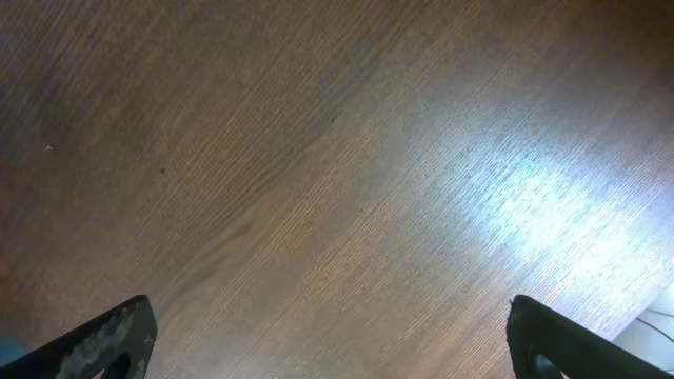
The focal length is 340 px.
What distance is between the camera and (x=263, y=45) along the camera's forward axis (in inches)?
10.31

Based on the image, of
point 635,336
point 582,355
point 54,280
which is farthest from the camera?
point 635,336

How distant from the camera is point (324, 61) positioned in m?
0.27

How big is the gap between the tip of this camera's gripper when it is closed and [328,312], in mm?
238

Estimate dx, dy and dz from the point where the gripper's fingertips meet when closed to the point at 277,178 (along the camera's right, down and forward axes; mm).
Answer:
(-47, -43, 191)

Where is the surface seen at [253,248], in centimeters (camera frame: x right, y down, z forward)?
(-7.0, 5.3, 29.7)

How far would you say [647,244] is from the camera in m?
0.34

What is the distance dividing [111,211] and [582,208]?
0.42 m

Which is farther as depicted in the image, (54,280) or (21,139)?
(54,280)

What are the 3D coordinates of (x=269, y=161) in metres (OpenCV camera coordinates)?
(-0.053, -0.022, 0.282)

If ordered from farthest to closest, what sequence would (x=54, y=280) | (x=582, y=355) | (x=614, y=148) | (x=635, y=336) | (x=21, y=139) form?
1. (x=635, y=336)
2. (x=614, y=148)
3. (x=54, y=280)
4. (x=21, y=139)
5. (x=582, y=355)

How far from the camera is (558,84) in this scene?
0.960 ft

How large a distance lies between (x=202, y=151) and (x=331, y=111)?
10.8 cm

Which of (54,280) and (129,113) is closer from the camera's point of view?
(129,113)

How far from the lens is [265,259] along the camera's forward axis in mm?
301

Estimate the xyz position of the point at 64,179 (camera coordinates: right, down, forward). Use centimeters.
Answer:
(-21.3, -0.7, 26.8)

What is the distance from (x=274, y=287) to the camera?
307mm

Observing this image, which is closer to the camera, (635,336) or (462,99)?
(462,99)

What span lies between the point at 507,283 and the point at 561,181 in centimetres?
10.9

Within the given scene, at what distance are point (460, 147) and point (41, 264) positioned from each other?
0.37 metres

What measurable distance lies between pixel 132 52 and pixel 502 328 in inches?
16.27

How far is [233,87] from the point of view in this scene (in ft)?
0.87

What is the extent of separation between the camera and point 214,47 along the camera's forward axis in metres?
0.26

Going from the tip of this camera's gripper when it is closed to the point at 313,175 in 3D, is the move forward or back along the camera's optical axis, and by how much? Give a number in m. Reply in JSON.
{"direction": "forward", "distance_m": 0.193}

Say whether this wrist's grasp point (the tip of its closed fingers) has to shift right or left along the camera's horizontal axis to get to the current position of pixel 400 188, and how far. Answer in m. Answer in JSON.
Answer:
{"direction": "right", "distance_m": 0.058}

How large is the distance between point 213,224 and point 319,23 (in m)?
0.18

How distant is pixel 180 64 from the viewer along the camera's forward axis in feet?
0.85
